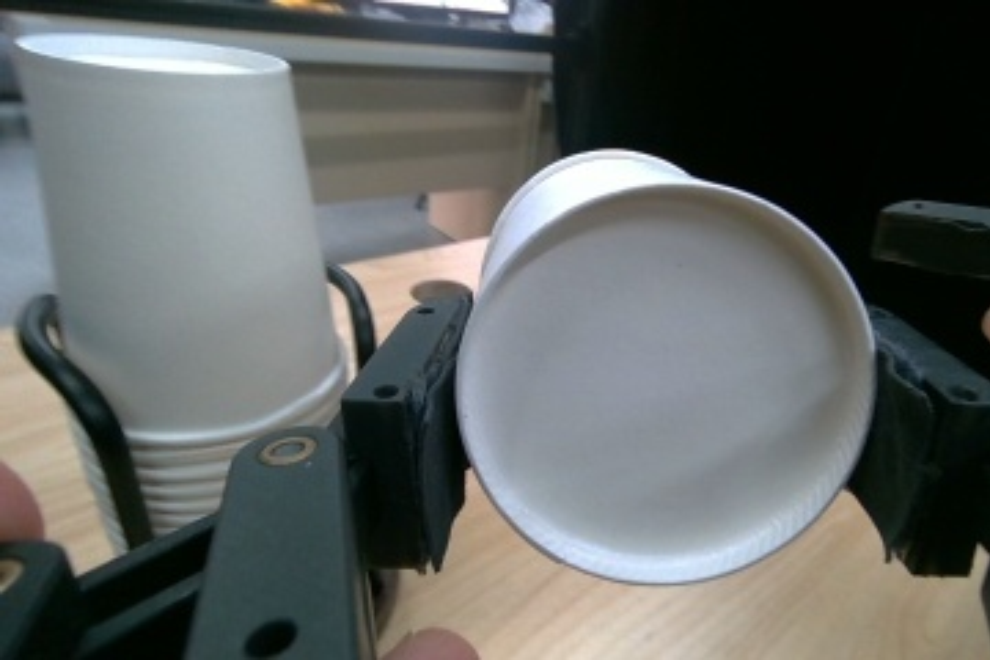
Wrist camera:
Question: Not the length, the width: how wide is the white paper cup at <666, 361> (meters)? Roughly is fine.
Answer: 0.06 meters

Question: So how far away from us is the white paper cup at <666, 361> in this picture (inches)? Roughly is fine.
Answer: 4 inches

